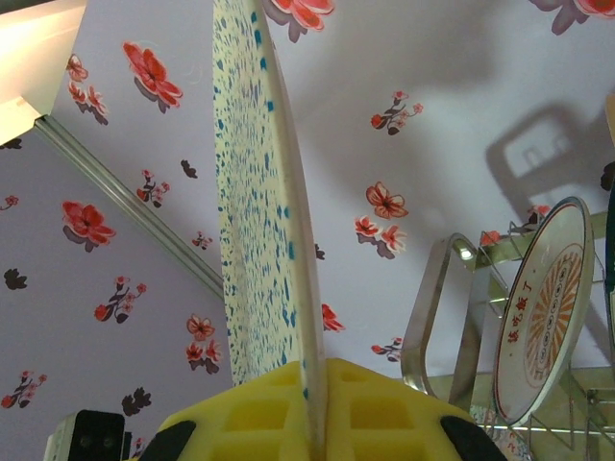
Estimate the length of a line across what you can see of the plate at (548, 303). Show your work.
Actual size ≈ 16.4 cm
Edge pixels: (516, 424), (576, 197)
Apparent size = √((576 − 516)² + (424 − 197)²) = 235 px
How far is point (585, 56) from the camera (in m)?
0.356
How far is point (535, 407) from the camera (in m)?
0.226
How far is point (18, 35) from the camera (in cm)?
221.6
